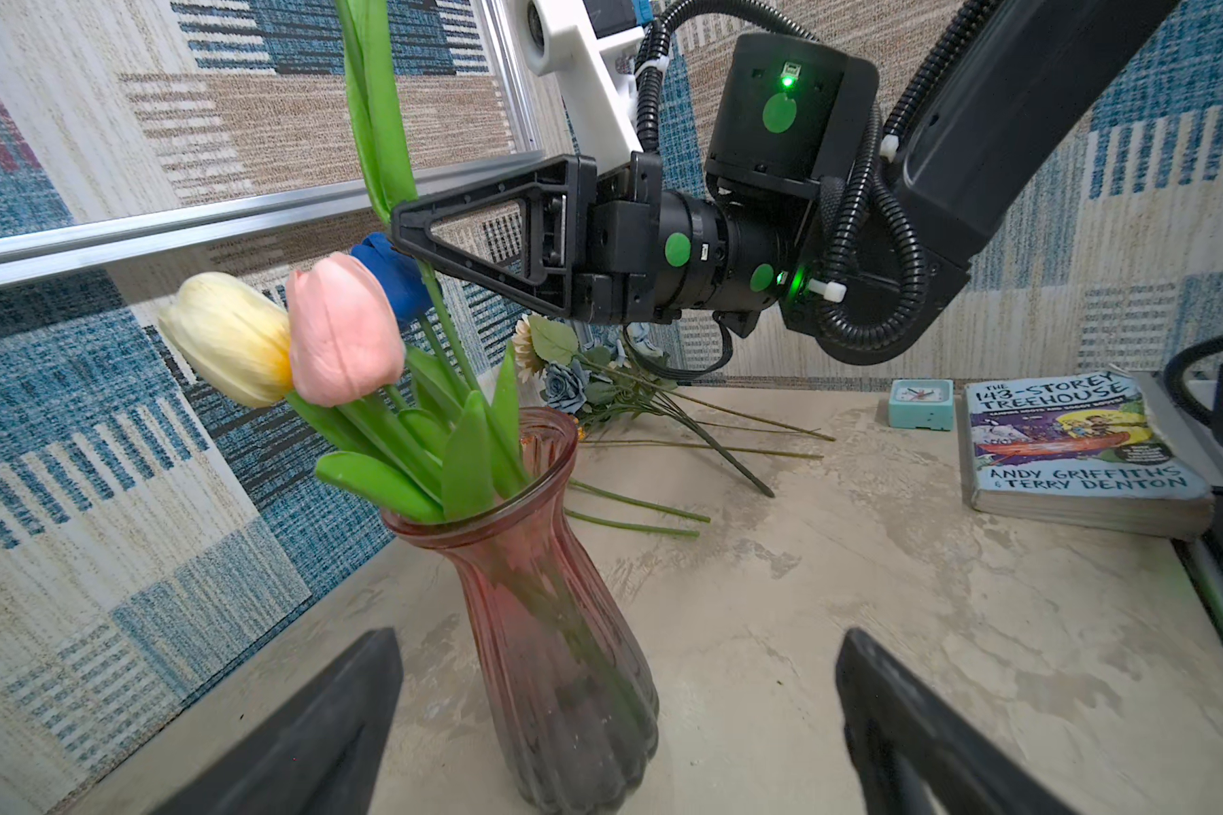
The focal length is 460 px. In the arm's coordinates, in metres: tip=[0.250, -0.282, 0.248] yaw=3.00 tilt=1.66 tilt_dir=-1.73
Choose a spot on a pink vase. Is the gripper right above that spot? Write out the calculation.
Pink vase: at (567, 677)
Going straight down, the gripper lands: below the image
Gap right in the image ≈ -0.056 m
Gap up in the image ≈ 0.104 m
Image right, in the arm's axes = (cos(yaw), sin(yaw)) = (cos(3.00), sin(3.00)) = (-0.990, 0.141)
Image up, in the arm's axes = (-sin(yaw), cos(yaw)) = (-0.141, -0.990)
Move = gap right · image right + gap up · image up = -0.056 · (-0.990, 0.141) + 0.104 · (-0.141, -0.990) = (0.041, -0.111) m
Target = tip + move = (0.250, -0.282) + (0.041, -0.111) = (0.291, -0.393) m
Distance to move = √(0.041² + (-0.111)²) = 0.118 m
Lined up (within 0.02 m)? 0.118 ≥ 0.02, so no
